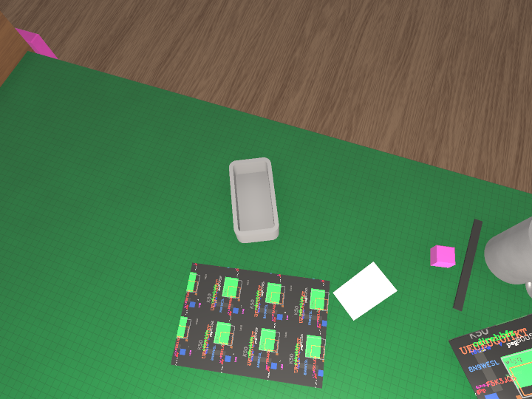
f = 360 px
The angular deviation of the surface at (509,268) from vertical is 1 deg.
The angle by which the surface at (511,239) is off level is 89 deg.
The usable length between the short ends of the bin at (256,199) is 11.6 cm.
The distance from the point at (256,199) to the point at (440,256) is 30.0 cm.
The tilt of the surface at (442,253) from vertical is 90 deg.
